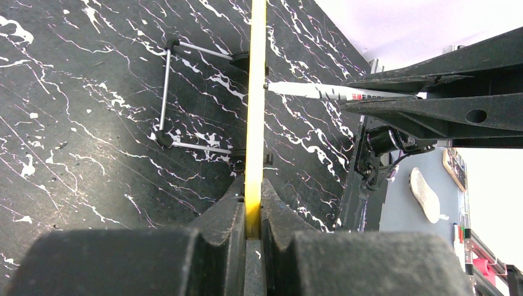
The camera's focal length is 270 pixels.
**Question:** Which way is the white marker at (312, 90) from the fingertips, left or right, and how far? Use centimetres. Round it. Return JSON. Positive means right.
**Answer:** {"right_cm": 4}

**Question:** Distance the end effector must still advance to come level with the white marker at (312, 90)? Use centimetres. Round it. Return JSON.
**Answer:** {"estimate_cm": 7}

